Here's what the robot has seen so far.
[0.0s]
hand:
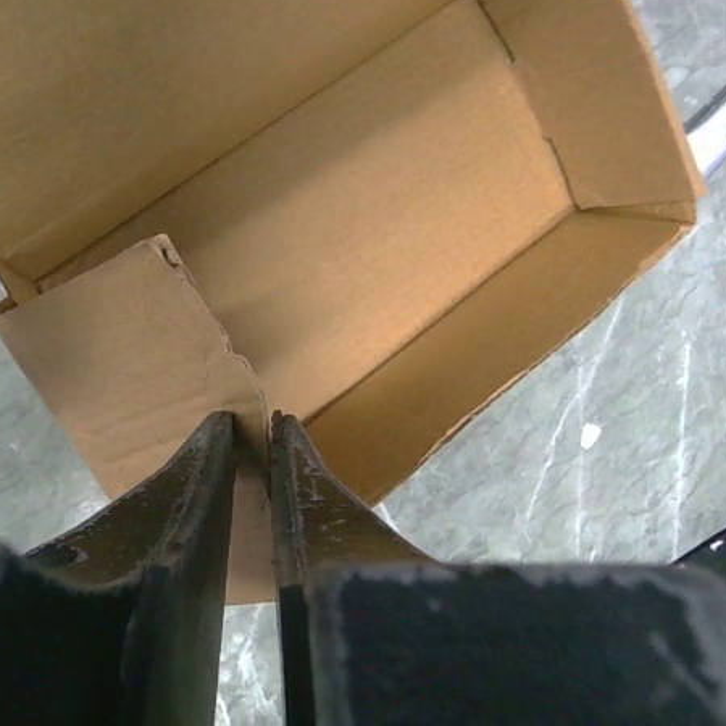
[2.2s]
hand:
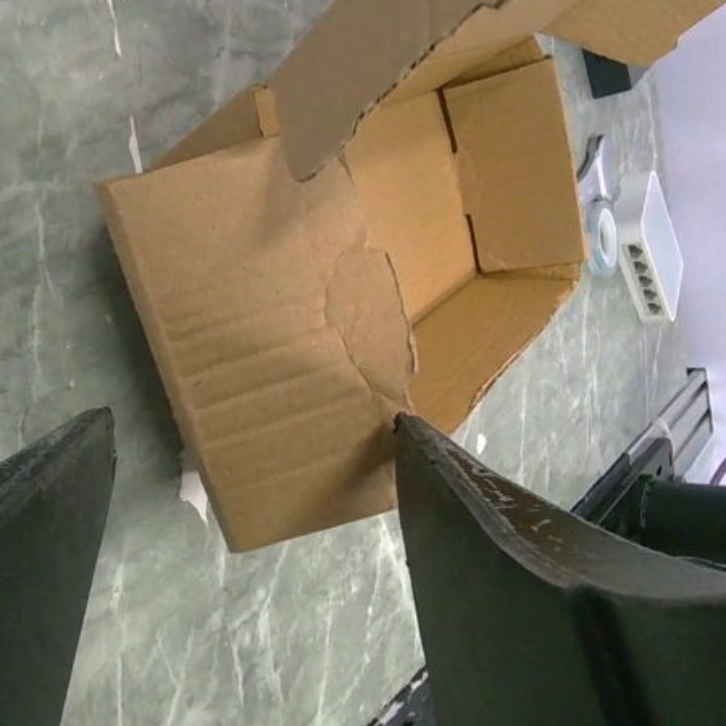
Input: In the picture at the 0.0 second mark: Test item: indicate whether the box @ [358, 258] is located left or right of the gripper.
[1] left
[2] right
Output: [2]
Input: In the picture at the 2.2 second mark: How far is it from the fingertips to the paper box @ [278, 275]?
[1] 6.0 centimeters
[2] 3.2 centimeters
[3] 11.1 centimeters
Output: [2]
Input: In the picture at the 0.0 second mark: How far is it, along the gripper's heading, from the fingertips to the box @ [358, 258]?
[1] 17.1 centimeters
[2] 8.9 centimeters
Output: [2]
